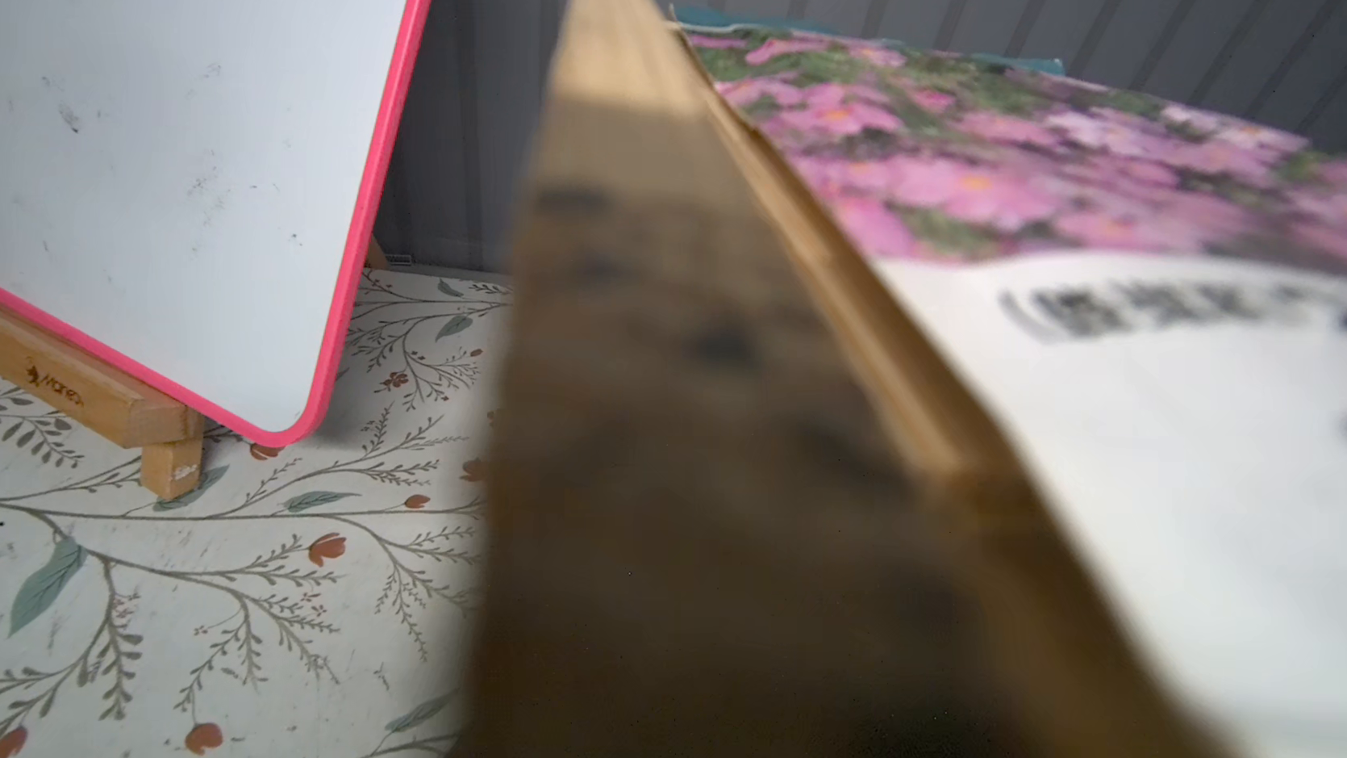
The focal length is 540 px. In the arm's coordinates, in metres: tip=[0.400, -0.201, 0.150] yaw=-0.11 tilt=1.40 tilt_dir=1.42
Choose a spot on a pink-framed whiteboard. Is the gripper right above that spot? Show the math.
Pink-framed whiteboard: pixel (154, 63)
Going straight down, the gripper lands: below the picture
Error right in the picture ~ -0.218 m
Error up in the picture ~ 0.206 m
Picture right, in the arm's axes = (cos(yaw), sin(yaw)) = (cos(-0.11), sin(-0.11)) = (0.994, -0.110)
Picture up, in the arm's axes = (-sin(yaw), cos(yaw)) = (0.110, 0.994)
Move = error right * picture right + error up * picture up = -0.218 * (0.994, -0.110) + 0.206 * (0.110, 0.994) = (-0.194, 0.229) m
Goal = tip + move = (0.400, -0.201) + (-0.194, 0.229) = (0.206, 0.028) m
Distance to move = sqrt((-0.194)**2 + 0.229**2) = 0.300 m
Lined up (within 0.02 m)? 0.300 >= 0.02, so no
